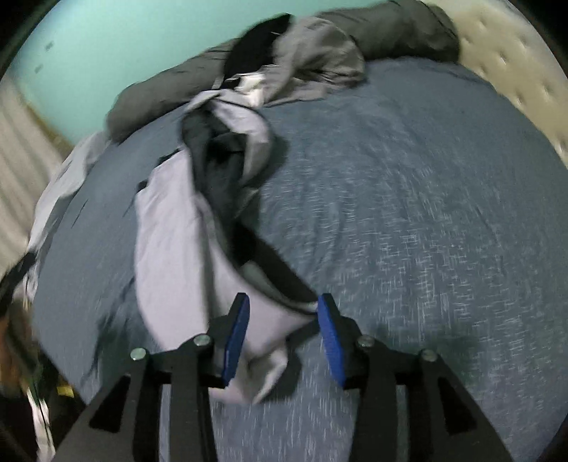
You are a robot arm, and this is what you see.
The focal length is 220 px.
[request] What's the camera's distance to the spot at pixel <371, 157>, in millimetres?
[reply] 327 millimetres
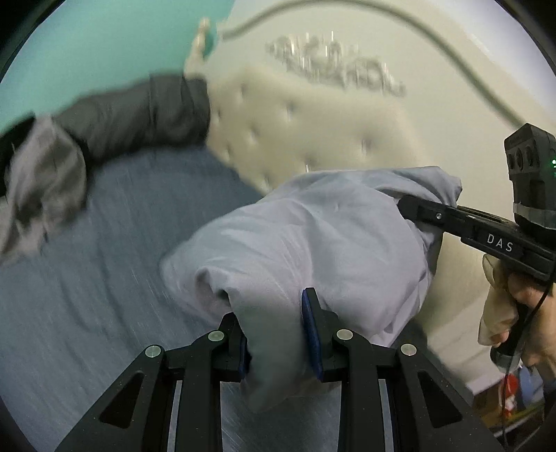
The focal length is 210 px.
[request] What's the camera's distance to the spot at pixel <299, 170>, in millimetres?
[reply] 463 millimetres
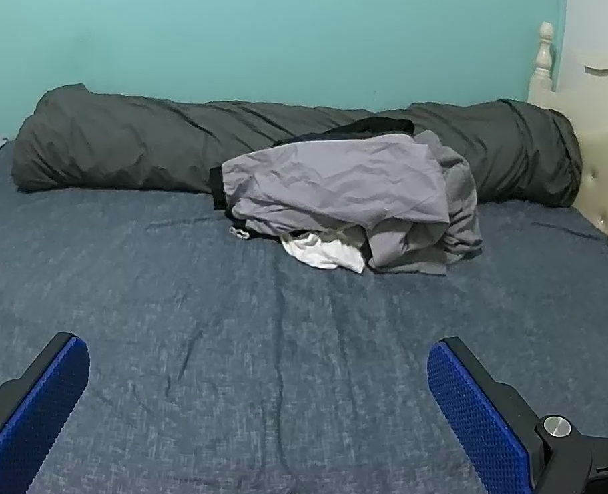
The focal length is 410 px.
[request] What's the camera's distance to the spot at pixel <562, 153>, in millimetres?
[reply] 1041 millimetres
